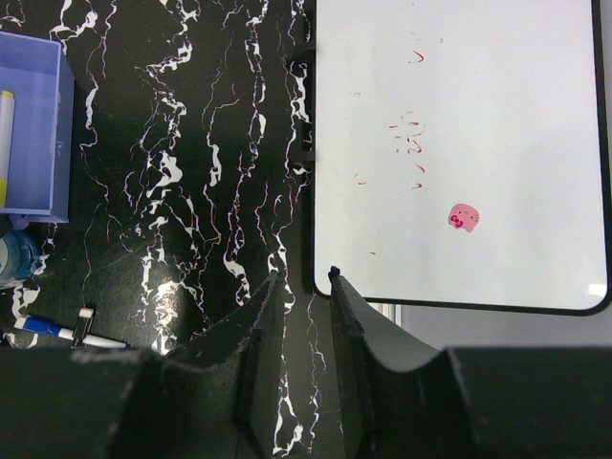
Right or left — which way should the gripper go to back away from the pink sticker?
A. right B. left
B
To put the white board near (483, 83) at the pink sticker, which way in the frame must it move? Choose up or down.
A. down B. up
A
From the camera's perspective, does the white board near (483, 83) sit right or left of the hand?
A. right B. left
A
